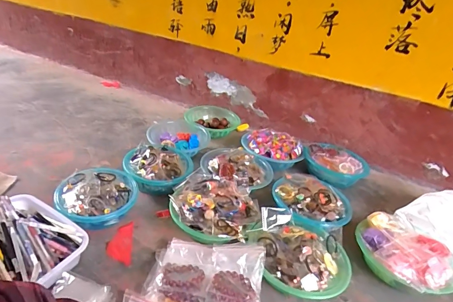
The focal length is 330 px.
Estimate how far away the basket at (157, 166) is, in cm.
108.9
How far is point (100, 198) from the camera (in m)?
0.92
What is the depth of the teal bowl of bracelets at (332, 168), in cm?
121.2
